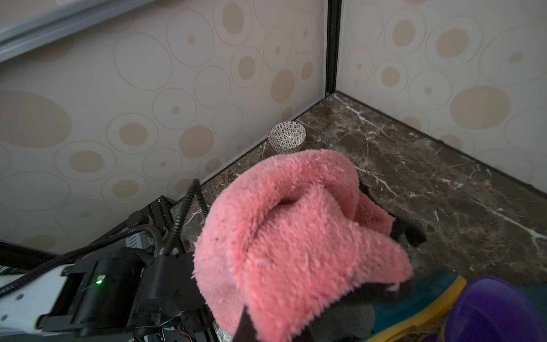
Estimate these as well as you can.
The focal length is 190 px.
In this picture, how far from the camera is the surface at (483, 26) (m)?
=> Approximately 0.382 meters.
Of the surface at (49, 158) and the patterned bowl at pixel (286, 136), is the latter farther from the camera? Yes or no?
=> Yes.
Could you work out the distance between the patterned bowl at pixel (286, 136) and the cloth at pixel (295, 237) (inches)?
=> Approximately 22.6 inches.
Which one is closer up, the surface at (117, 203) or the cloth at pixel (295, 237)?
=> The cloth at pixel (295, 237).
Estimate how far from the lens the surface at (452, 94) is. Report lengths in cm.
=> Approximately 48.4 centimeters.
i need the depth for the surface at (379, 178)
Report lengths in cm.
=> Approximately 50.8 centimeters.
